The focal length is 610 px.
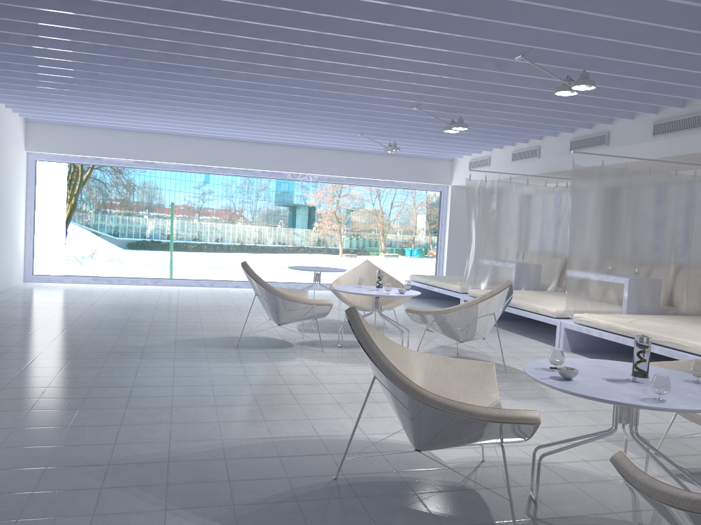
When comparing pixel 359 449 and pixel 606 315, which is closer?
pixel 359 449

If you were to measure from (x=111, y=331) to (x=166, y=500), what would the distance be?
3767 mm

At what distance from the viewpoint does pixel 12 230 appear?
341 inches

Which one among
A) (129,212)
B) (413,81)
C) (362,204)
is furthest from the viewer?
(362,204)

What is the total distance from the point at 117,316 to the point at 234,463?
4368mm

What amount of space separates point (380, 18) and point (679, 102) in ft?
11.7

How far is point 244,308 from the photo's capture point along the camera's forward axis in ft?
25.6

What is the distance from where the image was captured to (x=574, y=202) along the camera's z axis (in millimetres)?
5949

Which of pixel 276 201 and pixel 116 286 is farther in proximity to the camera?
pixel 276 201

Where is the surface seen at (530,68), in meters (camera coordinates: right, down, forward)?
(1.50, -1.62, 5.07)

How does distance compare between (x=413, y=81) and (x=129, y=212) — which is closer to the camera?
(x=413, y=81)

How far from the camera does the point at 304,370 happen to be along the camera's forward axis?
4.61m

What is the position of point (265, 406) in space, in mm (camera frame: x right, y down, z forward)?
(-512, 865, 3645)

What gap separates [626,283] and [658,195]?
0.96m

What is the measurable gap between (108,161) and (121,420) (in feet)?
23.9

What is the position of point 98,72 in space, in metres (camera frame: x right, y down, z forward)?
(-2.41, -1.82, 5.79)

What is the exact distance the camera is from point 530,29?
427 cm

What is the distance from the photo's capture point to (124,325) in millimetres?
6100

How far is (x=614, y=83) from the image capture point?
208 inches

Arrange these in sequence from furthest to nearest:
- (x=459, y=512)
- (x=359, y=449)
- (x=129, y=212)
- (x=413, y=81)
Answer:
(x=129, y=212), (x=413, y=81), (x=359, y=449), (x=459, y=512)

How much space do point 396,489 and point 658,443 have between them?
171 cm

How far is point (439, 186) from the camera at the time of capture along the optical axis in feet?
36.5

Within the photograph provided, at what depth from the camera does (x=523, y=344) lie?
6277 mm
